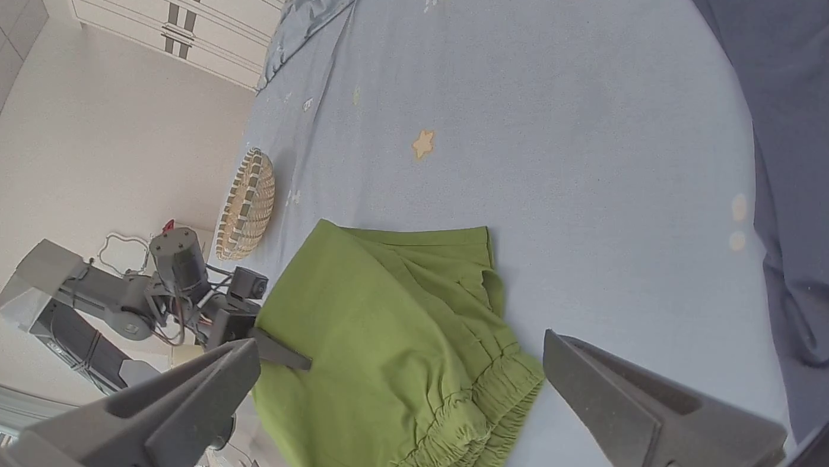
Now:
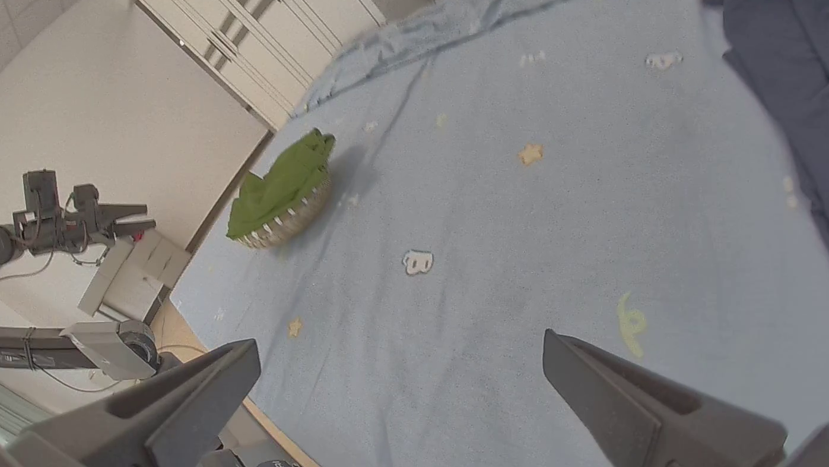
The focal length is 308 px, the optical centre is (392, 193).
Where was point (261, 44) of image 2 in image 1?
[212, 22]
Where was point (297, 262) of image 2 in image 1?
[268, 264]
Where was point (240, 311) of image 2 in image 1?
hidden
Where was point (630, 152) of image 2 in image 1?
[523, 141]
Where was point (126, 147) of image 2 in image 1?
[128, 159]
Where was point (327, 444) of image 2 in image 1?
hidden
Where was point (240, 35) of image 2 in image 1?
[190, 21]
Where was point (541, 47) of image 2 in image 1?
out of view
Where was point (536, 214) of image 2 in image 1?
[422, 226]
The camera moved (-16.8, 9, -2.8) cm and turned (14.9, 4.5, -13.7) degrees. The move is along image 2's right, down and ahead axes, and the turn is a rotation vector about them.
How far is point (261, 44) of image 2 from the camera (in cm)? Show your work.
Same point in image 1: (212, 22)
Lens distortion: too large to triangulate
Depth by eye ≈ 180.0 cm
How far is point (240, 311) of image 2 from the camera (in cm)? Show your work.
Same point in image 1: hidden, so can't triangulate
Depth by eye ≈ 57.9 cm
